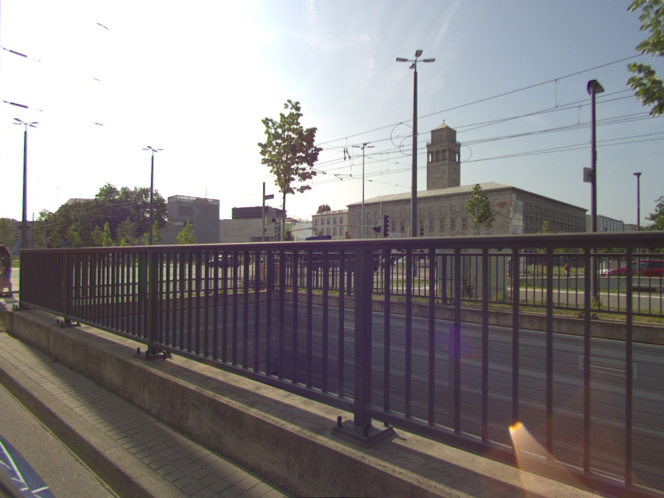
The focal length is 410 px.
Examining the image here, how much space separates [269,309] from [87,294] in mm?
6205

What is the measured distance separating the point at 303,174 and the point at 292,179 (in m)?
0.53

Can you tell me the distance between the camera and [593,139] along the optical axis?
8.51 metres

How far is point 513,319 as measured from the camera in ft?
23.0

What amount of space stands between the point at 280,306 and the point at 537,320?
21.0 feet

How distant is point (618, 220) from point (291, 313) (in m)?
9.63

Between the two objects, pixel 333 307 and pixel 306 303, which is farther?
pixel 306 303

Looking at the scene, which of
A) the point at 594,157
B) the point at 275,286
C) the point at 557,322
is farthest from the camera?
the point at 275,286

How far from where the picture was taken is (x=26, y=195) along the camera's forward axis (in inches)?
1656

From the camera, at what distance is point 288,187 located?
12674 millimetres

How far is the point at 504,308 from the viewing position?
345 inches

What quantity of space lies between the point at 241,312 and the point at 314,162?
5073mm

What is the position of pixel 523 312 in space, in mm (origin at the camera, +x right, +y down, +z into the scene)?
(3253, 1046, 7015)

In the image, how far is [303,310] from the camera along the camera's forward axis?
34.0 ft

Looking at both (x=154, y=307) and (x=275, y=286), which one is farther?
(x=275, y=286)

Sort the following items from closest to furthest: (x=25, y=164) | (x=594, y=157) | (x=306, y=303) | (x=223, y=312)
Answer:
1. (x=594, y=157)
2. (x=223, y=312)
3. (x=306, y=303)
4. (x=25, y=164)

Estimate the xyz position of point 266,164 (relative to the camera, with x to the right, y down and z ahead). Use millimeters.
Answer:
(-1983, -2476, 12538)

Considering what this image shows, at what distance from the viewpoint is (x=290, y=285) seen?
13.3 meters

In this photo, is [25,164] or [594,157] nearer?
[594,157]

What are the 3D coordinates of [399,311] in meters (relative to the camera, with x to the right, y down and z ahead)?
(1.40, 1.26, 8.58)

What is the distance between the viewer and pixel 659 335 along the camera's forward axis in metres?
5.77

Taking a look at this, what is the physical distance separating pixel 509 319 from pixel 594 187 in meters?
3.66

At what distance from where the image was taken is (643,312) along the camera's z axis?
596 cm
